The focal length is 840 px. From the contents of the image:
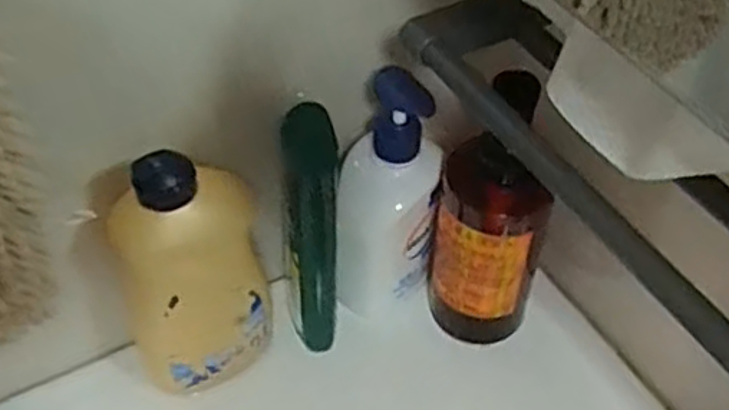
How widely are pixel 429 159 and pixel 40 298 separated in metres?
0.240

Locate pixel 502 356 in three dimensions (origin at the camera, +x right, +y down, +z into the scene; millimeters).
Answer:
(102, 111, 615)

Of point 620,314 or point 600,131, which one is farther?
point 620,314

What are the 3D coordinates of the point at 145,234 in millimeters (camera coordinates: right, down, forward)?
(-118, 16, 463)

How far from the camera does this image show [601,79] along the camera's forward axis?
1.102 ft

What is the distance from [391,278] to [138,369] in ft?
0.615

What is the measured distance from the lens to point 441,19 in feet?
1.478

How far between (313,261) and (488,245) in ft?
0.378

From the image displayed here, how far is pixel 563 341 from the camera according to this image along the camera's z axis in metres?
0.616

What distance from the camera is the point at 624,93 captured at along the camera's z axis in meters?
0.324

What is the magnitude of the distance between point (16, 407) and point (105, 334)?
0.071 meters

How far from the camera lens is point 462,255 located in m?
0.538

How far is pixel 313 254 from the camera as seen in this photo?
55.0cm

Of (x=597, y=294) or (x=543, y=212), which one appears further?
(x=597, y=294)

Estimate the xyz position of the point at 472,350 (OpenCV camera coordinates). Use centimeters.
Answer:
(8.0, 10.7, 61.6)

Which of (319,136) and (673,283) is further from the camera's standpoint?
(319,136)

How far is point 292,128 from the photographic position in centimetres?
50.6

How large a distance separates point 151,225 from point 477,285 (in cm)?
21.9

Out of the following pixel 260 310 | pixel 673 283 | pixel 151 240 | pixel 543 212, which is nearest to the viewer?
pixel 673 283

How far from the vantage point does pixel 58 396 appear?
0.590m

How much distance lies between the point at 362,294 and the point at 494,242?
0.127 meters

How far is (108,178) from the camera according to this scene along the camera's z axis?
50.1 cm

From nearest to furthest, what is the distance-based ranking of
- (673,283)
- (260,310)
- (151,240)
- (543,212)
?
1. (673,283)
2. (151,240)
3. (543,212)
4. (260,310)
